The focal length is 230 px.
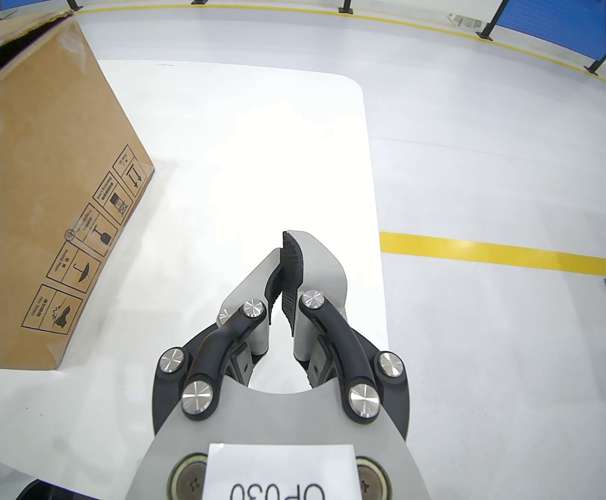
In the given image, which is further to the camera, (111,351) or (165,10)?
(165,10)

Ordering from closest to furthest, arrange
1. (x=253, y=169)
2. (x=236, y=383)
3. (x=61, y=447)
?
(x=236, y=383) → (x=61, y=447) → (x=253, y=169)

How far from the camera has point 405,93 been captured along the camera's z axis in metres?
1.450

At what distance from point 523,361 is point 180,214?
1.227 meters

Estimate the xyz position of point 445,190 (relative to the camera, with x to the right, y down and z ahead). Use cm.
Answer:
(81.3, -29.0, 113.8)

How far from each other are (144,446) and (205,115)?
0.399m

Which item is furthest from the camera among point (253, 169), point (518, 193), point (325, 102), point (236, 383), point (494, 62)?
point (494, 62)

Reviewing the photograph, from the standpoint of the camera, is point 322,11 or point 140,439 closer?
point 140,439

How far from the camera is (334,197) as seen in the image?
281 millimetres

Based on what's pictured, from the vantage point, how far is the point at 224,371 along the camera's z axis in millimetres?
67

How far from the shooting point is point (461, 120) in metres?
1.363

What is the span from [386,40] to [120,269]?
8.363ft

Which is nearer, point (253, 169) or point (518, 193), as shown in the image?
point (253, 169)

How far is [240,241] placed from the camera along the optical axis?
0.821 ft

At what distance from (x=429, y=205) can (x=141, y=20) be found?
283.3 cm

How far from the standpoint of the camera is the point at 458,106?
1428mm

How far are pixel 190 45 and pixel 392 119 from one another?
5.295 ft

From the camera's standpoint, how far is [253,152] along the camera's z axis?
0.312m

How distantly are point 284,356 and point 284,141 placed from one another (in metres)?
0.277

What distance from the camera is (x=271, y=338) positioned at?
0.680 ft

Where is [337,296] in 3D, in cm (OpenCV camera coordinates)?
(1.9, 2.0, 9.1)

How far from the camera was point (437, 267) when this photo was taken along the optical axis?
3.120 ft

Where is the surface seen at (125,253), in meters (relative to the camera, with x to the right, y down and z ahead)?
(-0.177, 0.008, 0.244)
